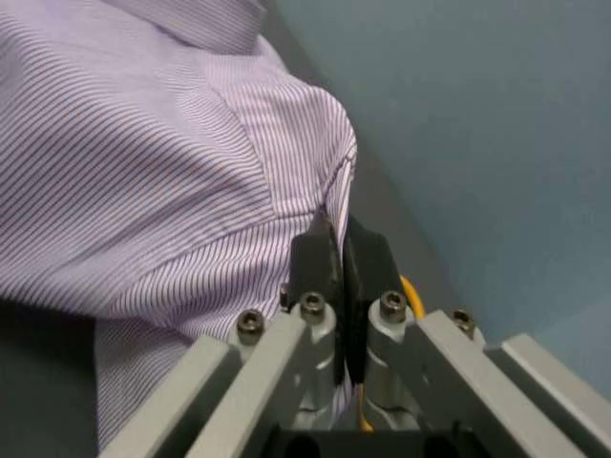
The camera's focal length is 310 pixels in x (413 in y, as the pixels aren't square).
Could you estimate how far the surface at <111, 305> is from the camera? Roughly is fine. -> 0.15 meters
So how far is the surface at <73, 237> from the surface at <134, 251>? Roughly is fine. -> 0.03 meters
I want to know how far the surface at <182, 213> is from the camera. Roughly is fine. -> 0.16 meters
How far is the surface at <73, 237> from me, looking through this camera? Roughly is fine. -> 0.15 meters
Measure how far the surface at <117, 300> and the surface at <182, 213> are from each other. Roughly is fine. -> 0.04 meters
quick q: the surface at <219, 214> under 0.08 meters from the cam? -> no
